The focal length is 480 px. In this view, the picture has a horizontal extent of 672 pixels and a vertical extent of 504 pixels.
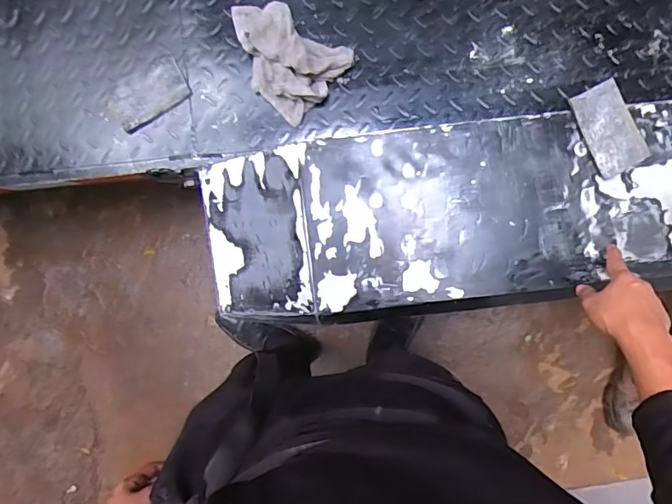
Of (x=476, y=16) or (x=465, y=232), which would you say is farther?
(x=476, y=16)

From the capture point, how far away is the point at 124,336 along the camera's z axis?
1.302 meters

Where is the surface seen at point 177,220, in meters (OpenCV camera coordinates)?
(-0.416, -0.082, 1.301)

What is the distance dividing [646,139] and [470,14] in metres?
0.319

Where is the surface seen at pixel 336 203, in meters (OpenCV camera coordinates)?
(0.002, -0.064, 0.635)

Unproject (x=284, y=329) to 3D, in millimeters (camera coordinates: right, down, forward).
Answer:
(-126, 195, 1214)

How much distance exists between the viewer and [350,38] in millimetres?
735

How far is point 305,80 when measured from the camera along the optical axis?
70.6cm

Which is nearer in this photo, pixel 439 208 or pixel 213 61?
pixel 439 208

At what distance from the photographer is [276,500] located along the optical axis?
0.303m

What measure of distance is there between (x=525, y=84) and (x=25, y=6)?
794 mm

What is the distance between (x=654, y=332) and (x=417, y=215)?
29.9 cm

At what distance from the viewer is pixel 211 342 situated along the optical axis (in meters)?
1.331

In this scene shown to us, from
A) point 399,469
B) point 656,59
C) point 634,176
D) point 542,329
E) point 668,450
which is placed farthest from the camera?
point 542,329

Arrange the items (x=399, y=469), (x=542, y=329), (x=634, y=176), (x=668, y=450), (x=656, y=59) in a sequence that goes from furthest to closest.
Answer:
1. (x=542, y=329)
2. (x=656, y=59)
3. (x=634, y=176)
4. (x=668, y=450)
5. (x=399, y=469)

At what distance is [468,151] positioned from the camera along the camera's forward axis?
62.1 cm

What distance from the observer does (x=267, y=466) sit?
1.226ft

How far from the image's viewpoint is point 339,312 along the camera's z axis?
64.4 centimetres

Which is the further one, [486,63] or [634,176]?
[486,63]

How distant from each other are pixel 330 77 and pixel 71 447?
134.0cm

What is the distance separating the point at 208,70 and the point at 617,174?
0.609 metres

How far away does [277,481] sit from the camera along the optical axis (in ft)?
1.076

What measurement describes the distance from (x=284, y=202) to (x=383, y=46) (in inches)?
11.71
